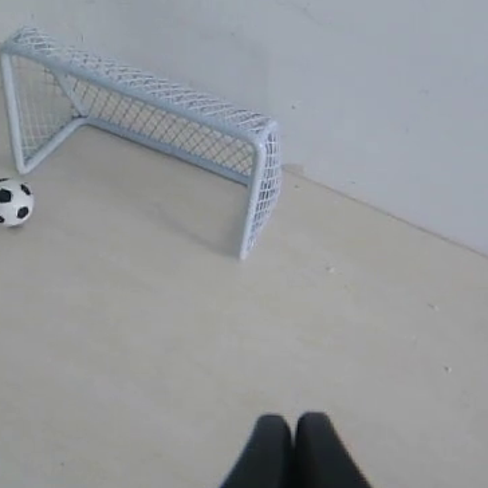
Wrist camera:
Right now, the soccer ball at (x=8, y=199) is 44 cm from the gripper tips.
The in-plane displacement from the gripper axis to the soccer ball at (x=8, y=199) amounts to 21 cm left and 4 cm down.
